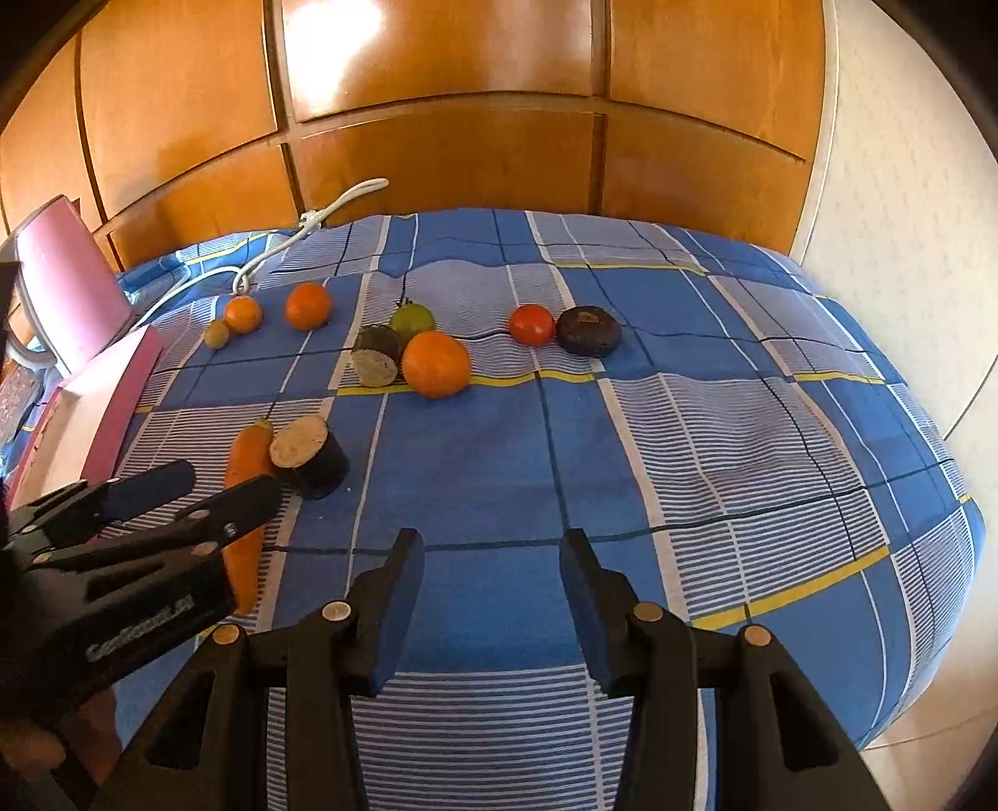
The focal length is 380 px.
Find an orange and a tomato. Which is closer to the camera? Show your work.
Orange: pixel (435, 362), depth ~ 20.4 cm
Tomato: pixel (531, 325), depth ~ 23.8 cm
Comparison: 20.4 < 23.8
Closer to the camera: orange
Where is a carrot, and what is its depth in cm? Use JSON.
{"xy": [251, 446], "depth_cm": 16.6}
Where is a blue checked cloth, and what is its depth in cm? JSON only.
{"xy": [746, 460], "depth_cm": 18.1}
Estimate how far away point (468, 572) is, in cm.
14.8
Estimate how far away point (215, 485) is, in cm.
17.7
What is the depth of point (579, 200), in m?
0.43
